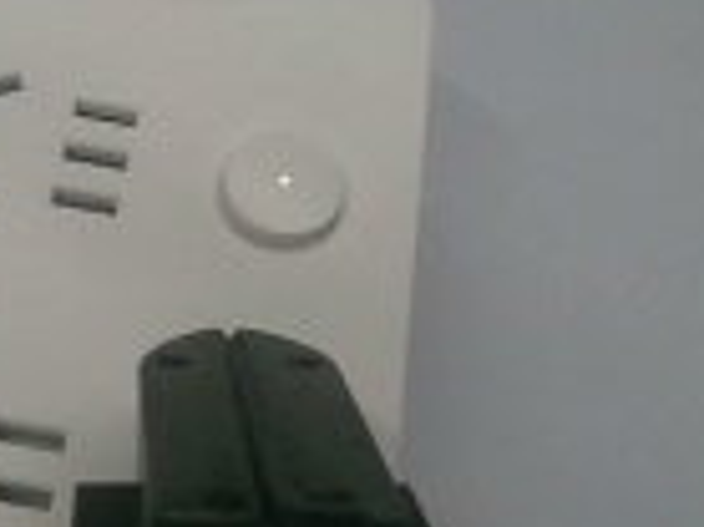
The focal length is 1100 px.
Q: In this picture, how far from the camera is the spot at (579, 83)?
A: 19.4 cm
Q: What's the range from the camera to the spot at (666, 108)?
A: 19.5 cm
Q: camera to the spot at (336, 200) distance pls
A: 13.1 cm
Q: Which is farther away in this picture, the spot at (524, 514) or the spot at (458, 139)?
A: The spot at (458, 139)
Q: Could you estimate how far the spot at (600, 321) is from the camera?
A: 17.1 cm
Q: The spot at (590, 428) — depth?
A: 16.2 cm
